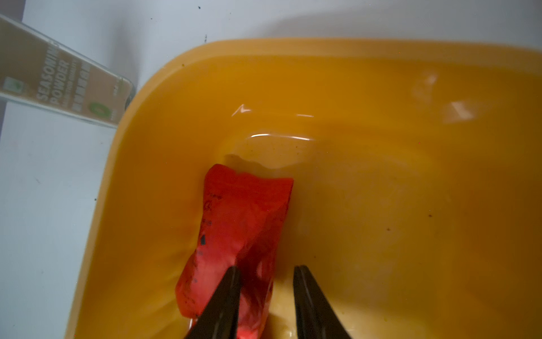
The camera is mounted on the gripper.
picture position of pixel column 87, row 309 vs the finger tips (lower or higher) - lower
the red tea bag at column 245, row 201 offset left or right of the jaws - left by 0.01 m
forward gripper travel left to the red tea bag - 0.02 m
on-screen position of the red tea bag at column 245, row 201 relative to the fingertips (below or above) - above
